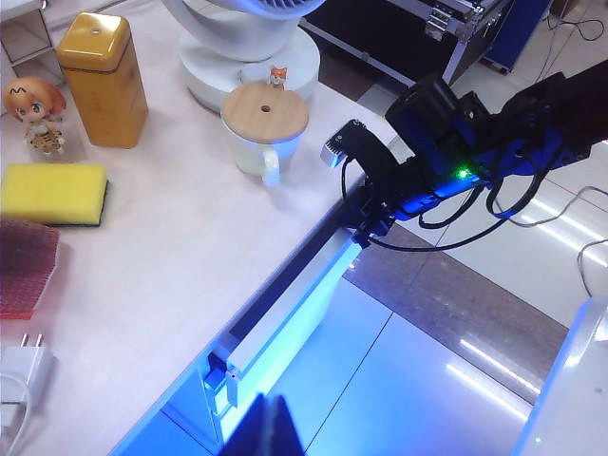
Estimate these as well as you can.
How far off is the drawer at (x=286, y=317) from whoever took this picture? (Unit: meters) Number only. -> 0.461
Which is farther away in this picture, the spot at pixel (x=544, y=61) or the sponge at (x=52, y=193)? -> spot at pixel (x=544, y=61)
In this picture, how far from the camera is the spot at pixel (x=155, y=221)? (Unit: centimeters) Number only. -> 50.4
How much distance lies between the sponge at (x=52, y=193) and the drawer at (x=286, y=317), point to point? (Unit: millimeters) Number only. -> 287
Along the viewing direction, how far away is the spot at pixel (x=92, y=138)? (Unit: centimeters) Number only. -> 54.7
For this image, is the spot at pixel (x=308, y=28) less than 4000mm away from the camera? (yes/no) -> Yes
